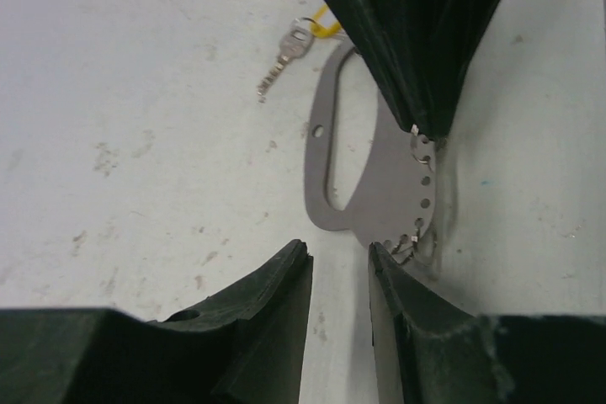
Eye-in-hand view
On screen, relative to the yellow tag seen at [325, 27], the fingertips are lower.
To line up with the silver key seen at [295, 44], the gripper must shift left.
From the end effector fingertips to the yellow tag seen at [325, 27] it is 161 mm.
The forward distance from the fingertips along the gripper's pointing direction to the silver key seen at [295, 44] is 158 mm.
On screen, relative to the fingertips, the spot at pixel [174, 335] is lower.
